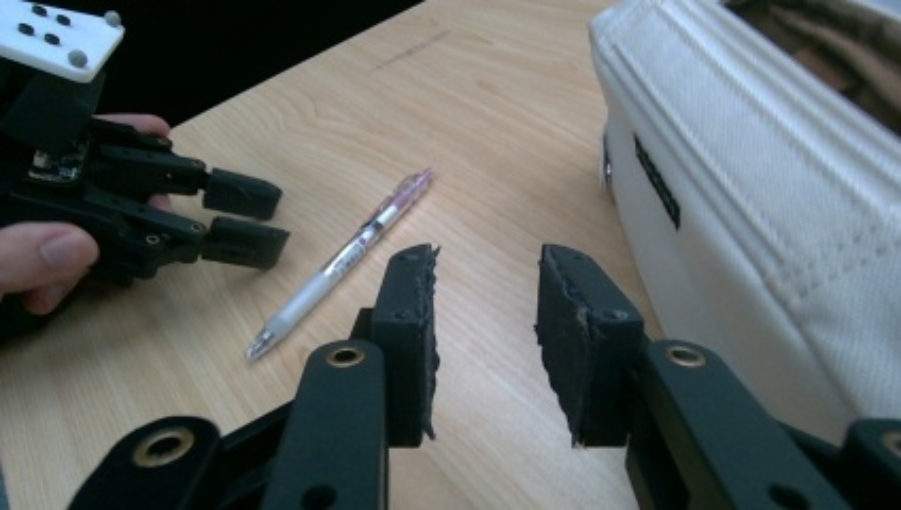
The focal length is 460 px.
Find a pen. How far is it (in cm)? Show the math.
Pixel: (411, 188)
Opposite edges: (248, 358), (431, 169)
Size in pixels = sqrt((431 - 248)^2 + (358 - 169)^2) = 263 px
Actual size: about 14.6 cm
Distance = focal length * actual size / size in pixels = 460 * 14.6 / 263 = 25.5 cm
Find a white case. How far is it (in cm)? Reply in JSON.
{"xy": [753, 162], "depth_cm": 11.5}
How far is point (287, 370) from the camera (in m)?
0.214
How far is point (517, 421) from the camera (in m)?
0.185
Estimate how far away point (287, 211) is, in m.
0.288
